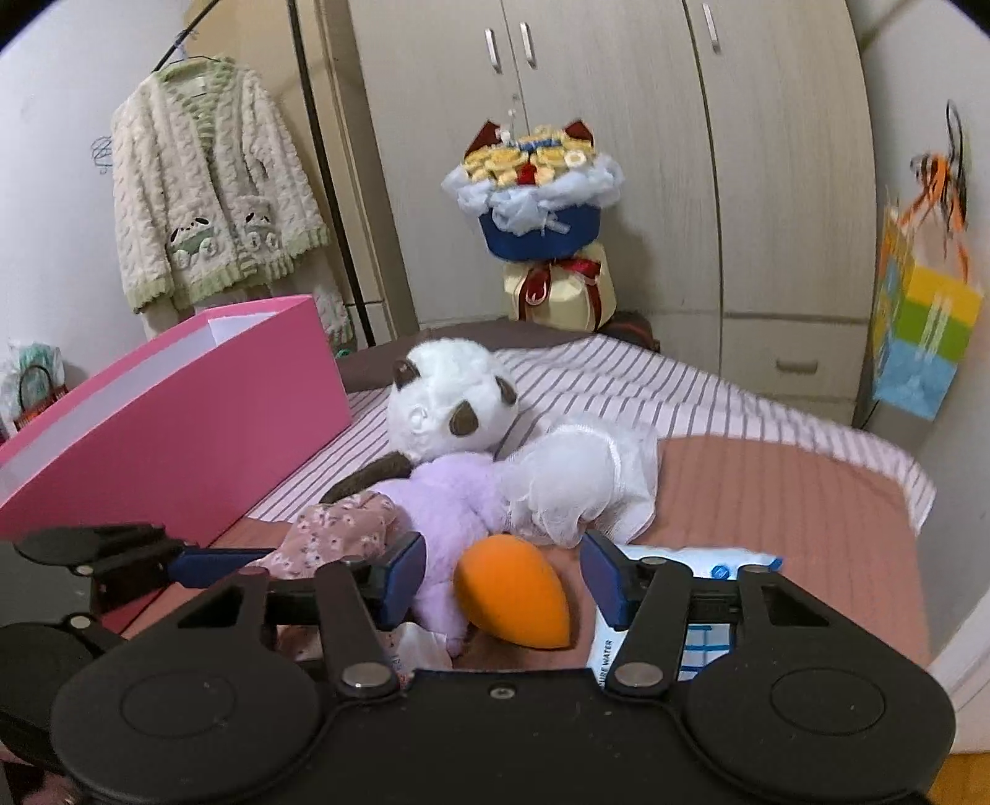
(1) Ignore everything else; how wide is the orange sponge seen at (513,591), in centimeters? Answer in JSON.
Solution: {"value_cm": 4.2}
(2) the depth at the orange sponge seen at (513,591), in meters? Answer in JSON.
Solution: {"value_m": 0.166}
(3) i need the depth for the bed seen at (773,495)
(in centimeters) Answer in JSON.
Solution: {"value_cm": 22.0}
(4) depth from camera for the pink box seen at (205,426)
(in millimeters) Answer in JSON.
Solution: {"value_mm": 246}
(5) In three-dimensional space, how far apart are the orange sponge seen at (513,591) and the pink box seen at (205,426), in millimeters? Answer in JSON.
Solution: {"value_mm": 215}
